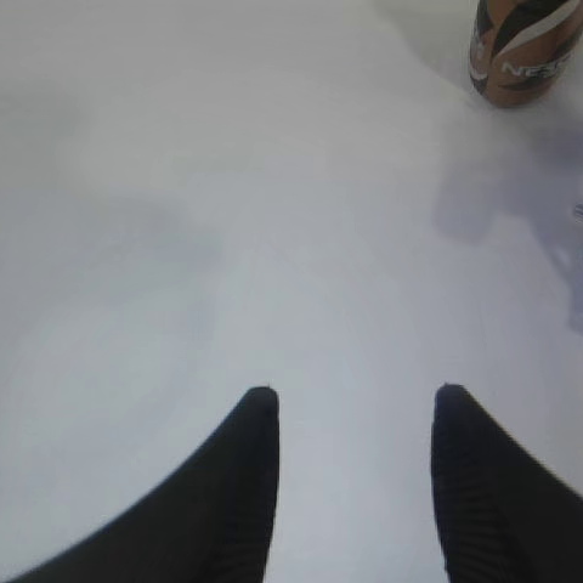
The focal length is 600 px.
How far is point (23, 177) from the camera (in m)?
0.428
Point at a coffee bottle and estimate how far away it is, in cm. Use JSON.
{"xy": [525, 39], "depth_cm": 30.0}
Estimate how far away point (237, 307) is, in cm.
39.9
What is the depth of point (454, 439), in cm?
10.0
